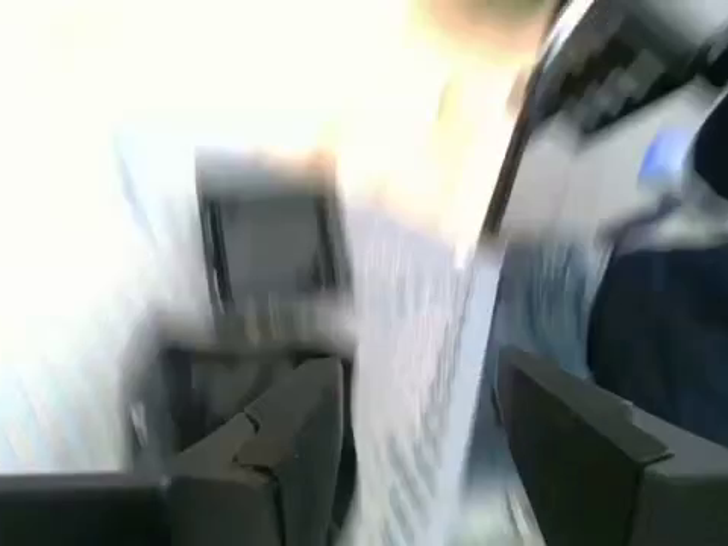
Q1. What's the depth to pixel column 132, row 328? Answer in a sentence.
A1. Pixel column 132, row 328 appears at a camera distance of 35.4 cm.

Q2. Compute the depth of pixel column 102, row 281 in camera coordinates. Answer in a sentence.
A2. The z-distance from the camera to pixel column 102, row 281 is 35.1 cm.

Q3. What's the distance to pixel column 103, row 367 from the camera position? Answer in a sentence.
A3. Pixel column 103, row 367 is at a depth of 34.2 cm.

Q4. Out of pixel column 440, row 329 and pixel column 100, row 337, which is closer in? Answer in a sentence.
A4. Of the two, pixel column 440, row 329 and pixel column 100, row 337, the one nearest the camera is pixel column 100, row 337.

Q5. Estimate, in the real 3D scene, the distance from pixel column 440, row 329 to pixel column 102, row 281. Answer in a sentence.
A5. In the real scene, pixel column 440, row 329 and pixel column 102, row 281 are separated by 28.2 cm, point to point.

Q6. how far away is pixel column 100, row 337 from pixel column 701, row 76
Answer in a sentence.
A6. Between pixel column 701, row 76 and pixel column 100, row 337, the distance is 78.7 cm.

Q7. Is pixel column 487, row 81 more than 100 cm from where the picture was taken? Yes or no?
A7. no

Q8. Pixel column 701, row 76 is how far from the camera? Answer in a sentence.
A8. Pixel column 701, row 76 lies at roughly 66.4 cm from the camera.

